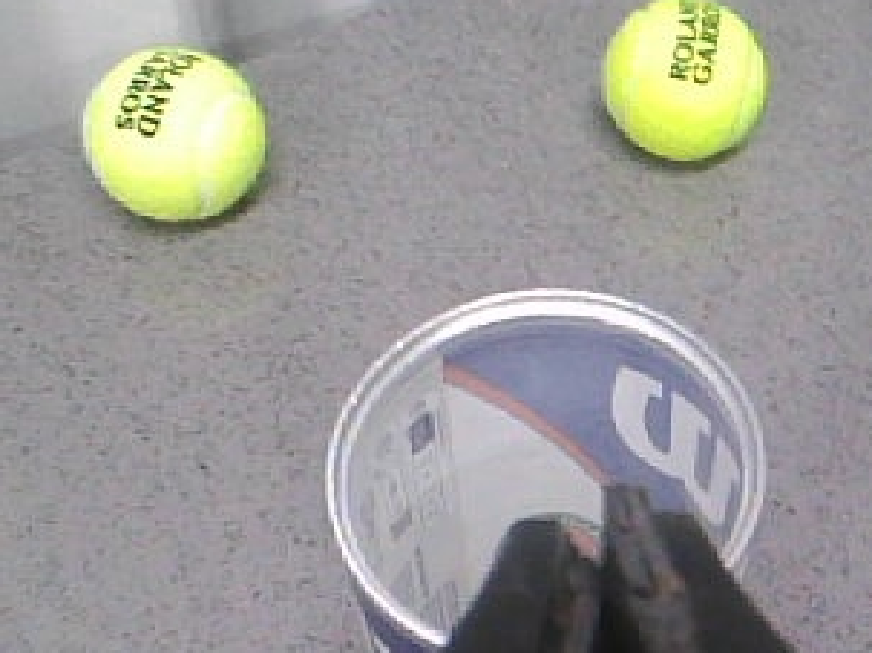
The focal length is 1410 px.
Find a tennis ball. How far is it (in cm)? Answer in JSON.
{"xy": [174, 125], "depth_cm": 50.6}
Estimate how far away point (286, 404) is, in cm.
50.2
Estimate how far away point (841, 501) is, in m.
0.484
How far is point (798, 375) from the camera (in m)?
0.520
